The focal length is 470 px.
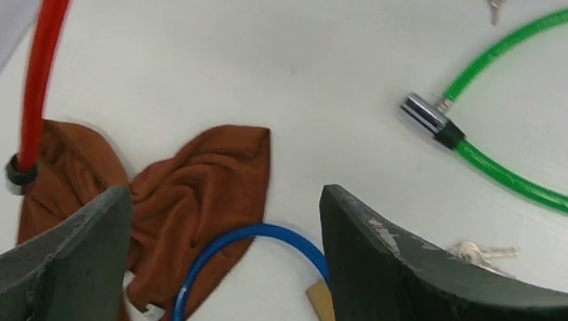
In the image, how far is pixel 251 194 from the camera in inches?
17.63

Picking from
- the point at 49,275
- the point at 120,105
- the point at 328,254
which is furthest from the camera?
the point at 120,105

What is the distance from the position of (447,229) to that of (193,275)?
0.750 ft

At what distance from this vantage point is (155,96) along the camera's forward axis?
52.3 centimetres

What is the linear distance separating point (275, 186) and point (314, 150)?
0.050 meters

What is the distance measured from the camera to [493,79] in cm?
42.1

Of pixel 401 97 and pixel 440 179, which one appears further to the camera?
pixel 401 97

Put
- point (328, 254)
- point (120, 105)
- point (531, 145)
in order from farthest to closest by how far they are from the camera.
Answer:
point (120, 105) > point (531, 145) > point (328, 254)

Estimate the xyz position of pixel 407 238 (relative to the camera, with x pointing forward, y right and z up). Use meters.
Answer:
(0.103, 0.026, -0.016)

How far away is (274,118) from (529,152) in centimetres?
22.3

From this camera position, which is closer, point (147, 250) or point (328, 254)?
point (328, 254)

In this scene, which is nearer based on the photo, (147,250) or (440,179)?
(440,179)

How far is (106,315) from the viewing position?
11.3 centimetres

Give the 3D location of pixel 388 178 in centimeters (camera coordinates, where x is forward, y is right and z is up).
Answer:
(42.6, 9.1, -1.6)

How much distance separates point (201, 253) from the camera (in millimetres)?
444

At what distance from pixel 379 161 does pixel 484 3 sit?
0.574 feet

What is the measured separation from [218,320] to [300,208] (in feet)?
0.423

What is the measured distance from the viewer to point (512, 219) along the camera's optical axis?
39.1 centimetres

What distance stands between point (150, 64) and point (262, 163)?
0.196m

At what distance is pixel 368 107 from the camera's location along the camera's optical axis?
448mm

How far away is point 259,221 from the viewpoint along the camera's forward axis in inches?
17.55

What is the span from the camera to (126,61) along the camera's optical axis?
54.9 centimetres

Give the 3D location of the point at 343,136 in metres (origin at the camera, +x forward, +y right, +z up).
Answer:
(0.447, 0.054, 0.023)
